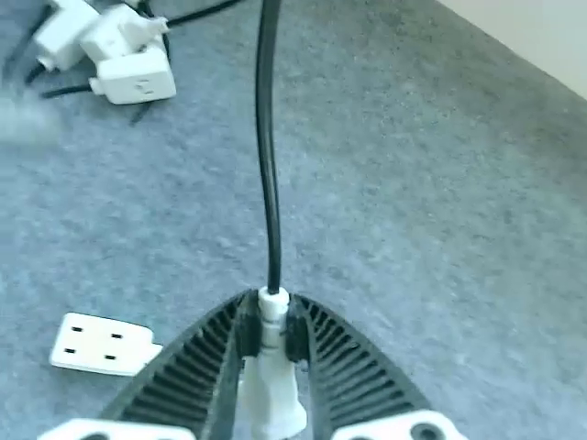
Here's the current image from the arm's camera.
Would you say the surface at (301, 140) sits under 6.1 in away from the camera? no
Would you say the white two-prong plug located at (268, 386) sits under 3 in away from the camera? no
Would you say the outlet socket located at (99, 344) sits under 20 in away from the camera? yes
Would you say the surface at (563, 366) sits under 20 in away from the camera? yes
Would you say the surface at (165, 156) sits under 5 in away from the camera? no
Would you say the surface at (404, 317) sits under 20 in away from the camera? yes
